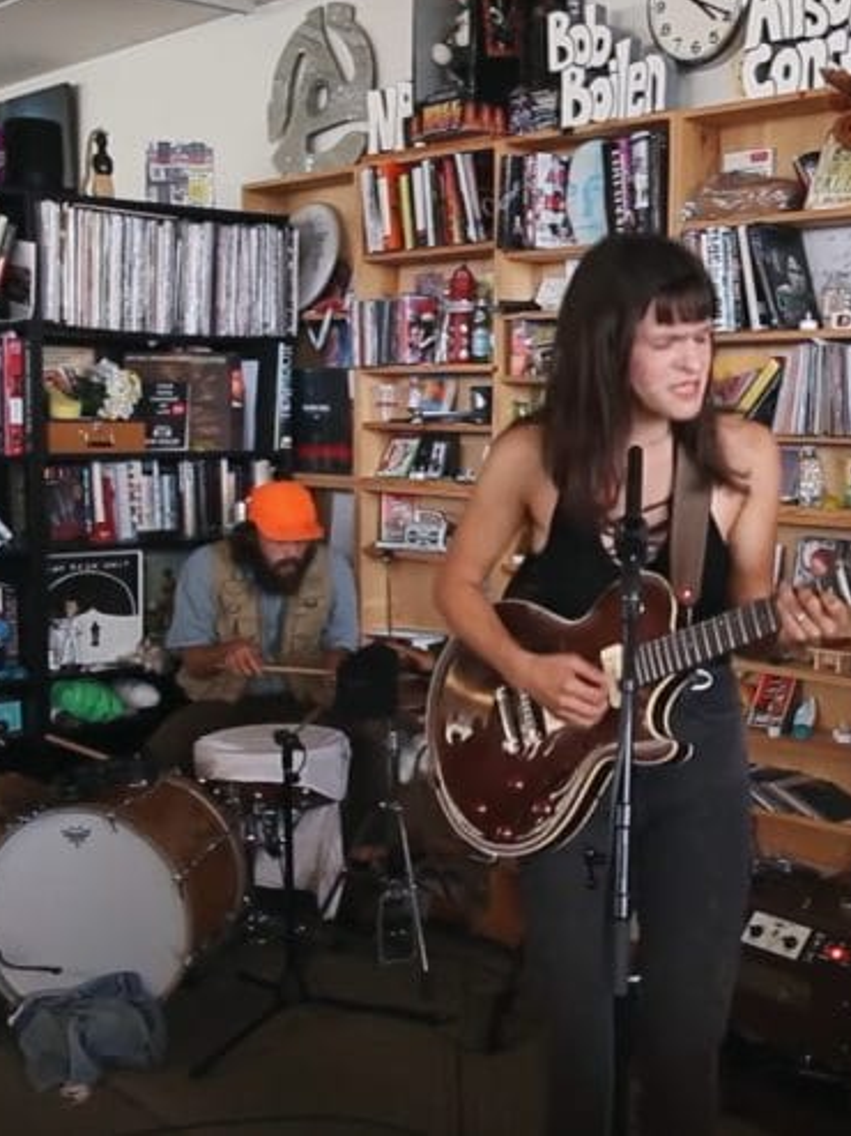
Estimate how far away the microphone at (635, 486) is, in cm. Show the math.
Edges: (634, 444), (633, 518)
True span across the line of sight: about 9.5 cm
Span in pixels = sqrt((634 - 633)^2 + (518 - 444)^2) = 74 px
Focal length: about 1480 px
Depth = focal length * true span / span in pixels = 1480 * 9.5 / 74 = 190.0 cm
